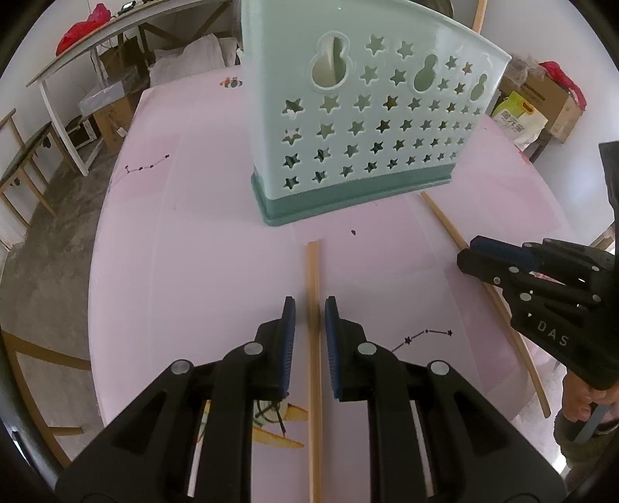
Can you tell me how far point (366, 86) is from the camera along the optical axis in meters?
0.096

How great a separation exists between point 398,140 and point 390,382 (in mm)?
141

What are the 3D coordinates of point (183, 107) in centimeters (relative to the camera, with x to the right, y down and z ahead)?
(-17.9, -19.4, 25.7)

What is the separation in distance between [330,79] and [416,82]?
53 mm

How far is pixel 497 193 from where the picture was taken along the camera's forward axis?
21.2 cm

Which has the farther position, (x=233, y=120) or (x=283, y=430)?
(x=233, y=120)

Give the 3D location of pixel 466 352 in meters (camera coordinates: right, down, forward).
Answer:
(0.104, 0.071, 0.123)

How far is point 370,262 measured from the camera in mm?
154

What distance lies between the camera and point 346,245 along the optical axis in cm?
15.9

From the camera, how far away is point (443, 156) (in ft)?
0.563

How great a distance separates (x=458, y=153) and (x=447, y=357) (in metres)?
0.172

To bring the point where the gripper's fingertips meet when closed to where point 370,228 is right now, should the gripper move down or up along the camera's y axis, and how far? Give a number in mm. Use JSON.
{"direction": "up", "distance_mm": 47}

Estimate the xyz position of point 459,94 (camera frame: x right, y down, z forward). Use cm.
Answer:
(10.1, -10.3, 11.4)

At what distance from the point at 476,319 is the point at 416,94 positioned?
155 mm

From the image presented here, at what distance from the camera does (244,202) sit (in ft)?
0.563

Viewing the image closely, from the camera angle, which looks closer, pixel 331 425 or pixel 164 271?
pixel 331 425

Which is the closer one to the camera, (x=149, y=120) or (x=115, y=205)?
(x=115, y=205)

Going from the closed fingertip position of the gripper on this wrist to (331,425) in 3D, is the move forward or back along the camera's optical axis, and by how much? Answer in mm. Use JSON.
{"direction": "back", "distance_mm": 30}

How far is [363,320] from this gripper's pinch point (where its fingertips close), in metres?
0.033

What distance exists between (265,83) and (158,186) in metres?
0.151

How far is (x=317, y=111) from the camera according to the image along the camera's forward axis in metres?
0.103

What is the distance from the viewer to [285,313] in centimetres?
10.6

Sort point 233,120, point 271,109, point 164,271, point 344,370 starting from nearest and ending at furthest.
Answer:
1. point 344,370
2. point 271,109
3. point 164,271
4. point 233,120

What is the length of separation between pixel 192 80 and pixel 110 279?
392 mm

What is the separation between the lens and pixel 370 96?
0.103m

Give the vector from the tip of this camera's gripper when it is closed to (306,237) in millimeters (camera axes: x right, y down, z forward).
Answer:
(-3, -41, 29)

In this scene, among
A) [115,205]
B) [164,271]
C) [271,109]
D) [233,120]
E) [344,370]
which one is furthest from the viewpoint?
[233,120]
